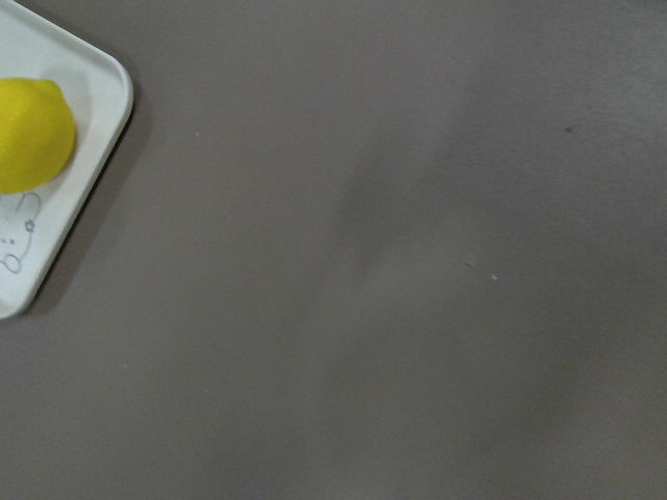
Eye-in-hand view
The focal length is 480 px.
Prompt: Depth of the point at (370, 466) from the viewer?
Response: Roughly 0.298 meters.

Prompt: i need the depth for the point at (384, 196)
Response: The depth is 0.304 meters.

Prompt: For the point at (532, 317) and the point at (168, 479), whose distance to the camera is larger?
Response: The point at (168, 479) is farther.

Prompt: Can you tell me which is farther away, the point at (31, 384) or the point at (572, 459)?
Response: Farther: the point at (31, 384)

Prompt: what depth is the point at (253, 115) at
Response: Around 0.330 meters.

